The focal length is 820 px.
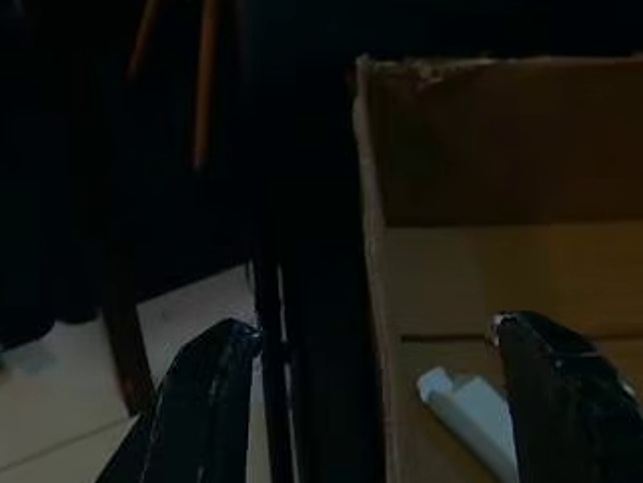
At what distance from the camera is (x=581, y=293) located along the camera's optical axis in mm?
659

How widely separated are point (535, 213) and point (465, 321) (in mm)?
136

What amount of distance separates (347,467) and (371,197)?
0.190m

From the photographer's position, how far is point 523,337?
0.325 feet

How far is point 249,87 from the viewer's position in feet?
1.987

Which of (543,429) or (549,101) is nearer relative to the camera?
(543,429)

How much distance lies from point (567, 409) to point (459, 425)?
0.491 meters

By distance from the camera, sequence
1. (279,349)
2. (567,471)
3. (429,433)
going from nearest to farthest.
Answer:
(567,471) < (429,433) < (279,349)

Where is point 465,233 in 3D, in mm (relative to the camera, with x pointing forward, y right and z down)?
(712, 124, -7)

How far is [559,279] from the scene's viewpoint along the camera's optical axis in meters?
0.670

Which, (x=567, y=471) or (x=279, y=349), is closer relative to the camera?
(x=567, y=471)

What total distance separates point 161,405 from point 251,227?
560 millimetres

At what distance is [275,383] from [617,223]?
32.8 centimetres

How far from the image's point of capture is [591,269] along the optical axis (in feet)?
2.223

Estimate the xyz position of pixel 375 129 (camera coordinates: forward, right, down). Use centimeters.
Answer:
(64.3, 4.3, -8.8)

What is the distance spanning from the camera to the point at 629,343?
2.042 ft

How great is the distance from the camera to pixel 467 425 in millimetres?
554

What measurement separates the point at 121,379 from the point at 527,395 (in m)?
0.941

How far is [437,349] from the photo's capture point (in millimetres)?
619

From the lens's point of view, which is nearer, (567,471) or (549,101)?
(567,471)

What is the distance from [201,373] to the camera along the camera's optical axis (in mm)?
91

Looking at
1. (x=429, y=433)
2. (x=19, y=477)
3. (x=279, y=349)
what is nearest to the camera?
(x=429, y=433)

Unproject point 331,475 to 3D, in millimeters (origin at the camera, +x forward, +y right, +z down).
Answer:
(554, 7, 156)
